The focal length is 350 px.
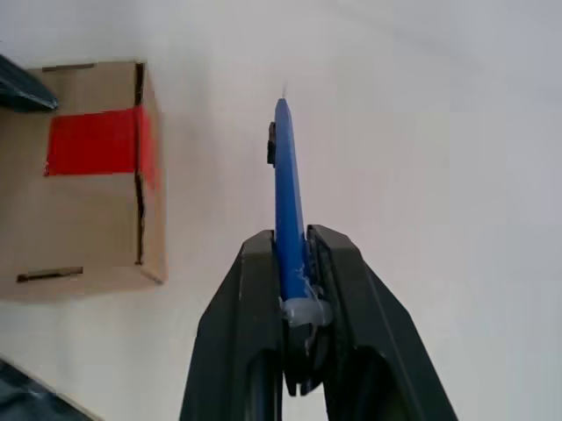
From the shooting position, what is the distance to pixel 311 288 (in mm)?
71

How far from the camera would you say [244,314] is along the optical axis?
0.200ft

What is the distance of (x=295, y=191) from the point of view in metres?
0.094

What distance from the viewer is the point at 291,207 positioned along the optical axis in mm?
90

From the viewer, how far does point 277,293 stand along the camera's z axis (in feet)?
0.213

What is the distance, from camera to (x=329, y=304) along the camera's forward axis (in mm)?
67

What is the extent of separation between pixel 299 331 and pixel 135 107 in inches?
7.76

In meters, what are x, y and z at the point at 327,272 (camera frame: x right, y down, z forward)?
(0.011, 0.013, 0.071)

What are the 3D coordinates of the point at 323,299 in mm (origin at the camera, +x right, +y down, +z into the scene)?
(10, 18, 70)

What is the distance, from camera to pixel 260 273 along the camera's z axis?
7.0 centimetres

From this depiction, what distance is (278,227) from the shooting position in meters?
0.086

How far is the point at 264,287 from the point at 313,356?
16 mm

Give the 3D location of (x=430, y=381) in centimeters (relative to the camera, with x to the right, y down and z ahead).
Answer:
(2.5, 2.8, 5.5)

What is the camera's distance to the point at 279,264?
7.6cm
